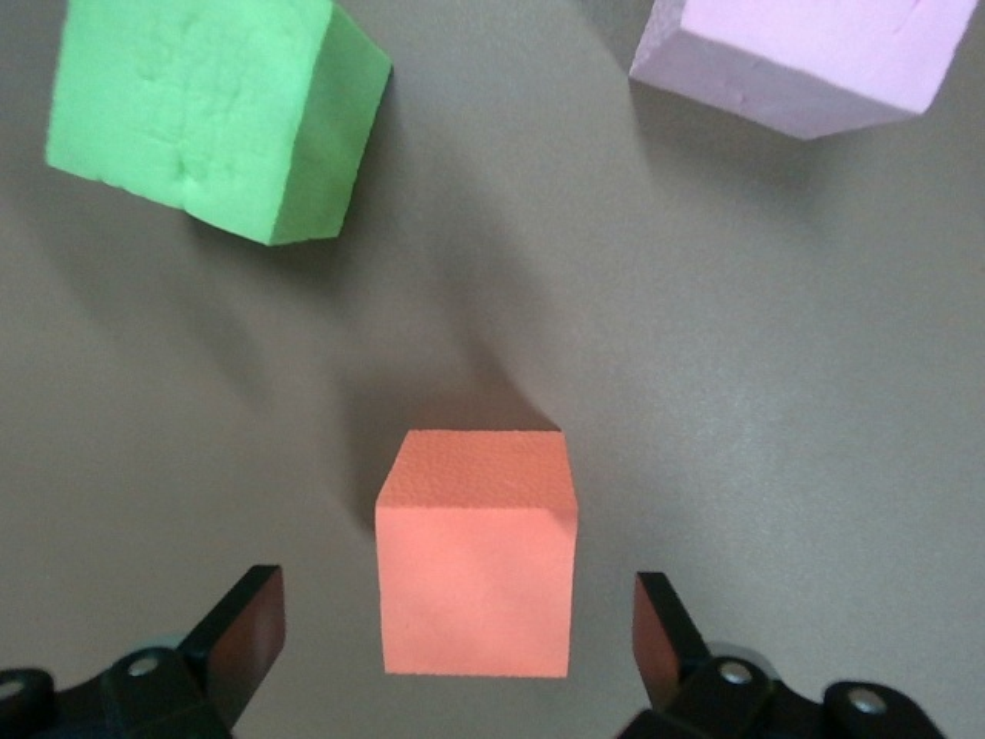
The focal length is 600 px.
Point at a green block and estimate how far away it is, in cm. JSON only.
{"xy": [227, 111], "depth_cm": 14.4}
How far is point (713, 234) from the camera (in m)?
0.206
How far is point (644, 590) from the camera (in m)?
0.140
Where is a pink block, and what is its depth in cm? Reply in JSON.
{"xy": [477, 507], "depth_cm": 17.3}
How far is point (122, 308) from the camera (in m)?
0.220
